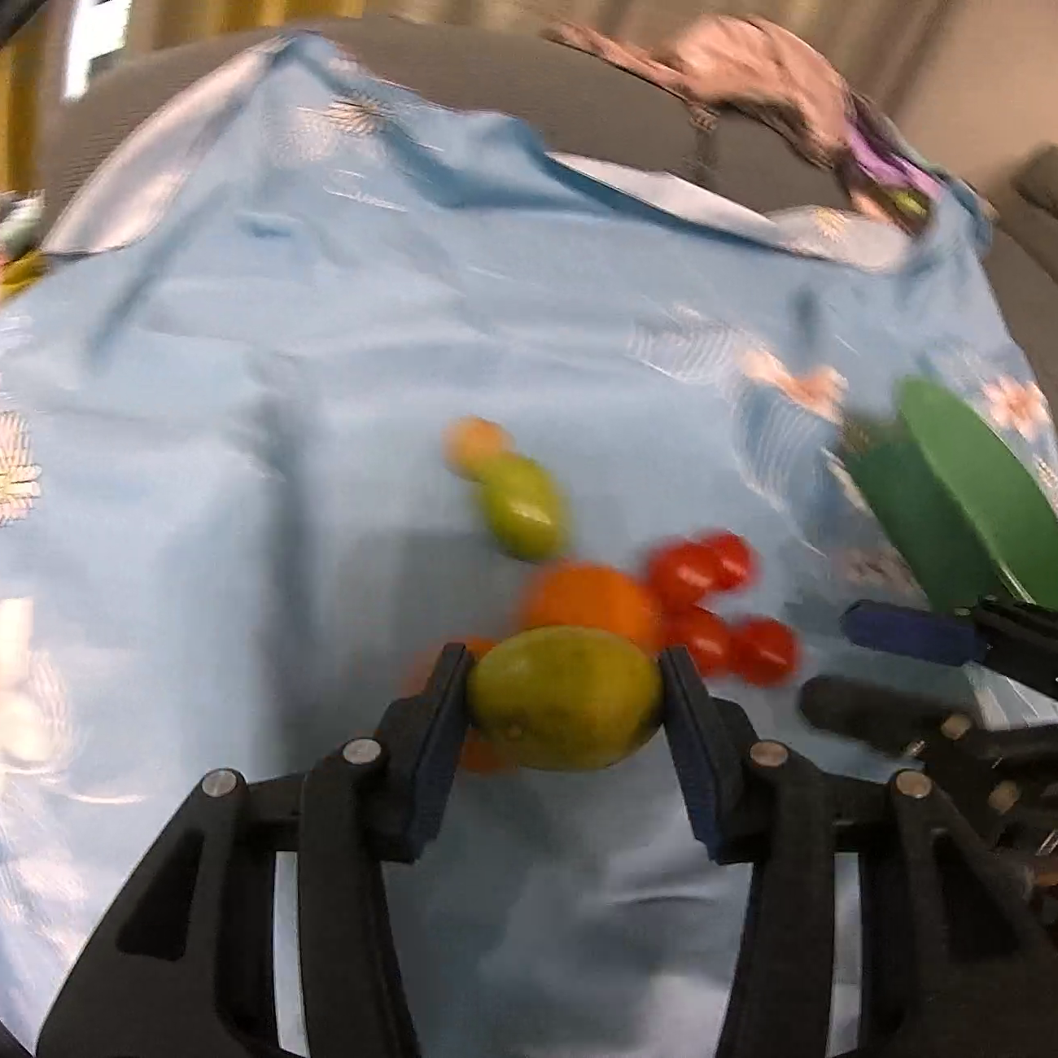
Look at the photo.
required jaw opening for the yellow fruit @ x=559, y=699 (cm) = 4.3
